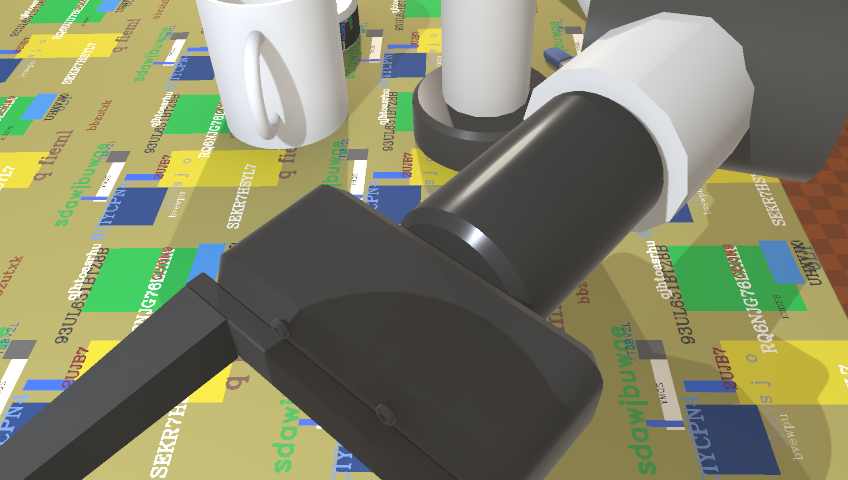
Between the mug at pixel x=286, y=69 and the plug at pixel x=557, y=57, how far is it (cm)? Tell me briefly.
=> 22.3 cm or so.
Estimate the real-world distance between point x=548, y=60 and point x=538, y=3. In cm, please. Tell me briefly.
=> ~10.4 cm
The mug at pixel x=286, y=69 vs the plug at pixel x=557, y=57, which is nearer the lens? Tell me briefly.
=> the mug
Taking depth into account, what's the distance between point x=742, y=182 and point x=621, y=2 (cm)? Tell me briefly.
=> My estimate is 29.2 cm.
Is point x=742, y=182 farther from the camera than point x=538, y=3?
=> no
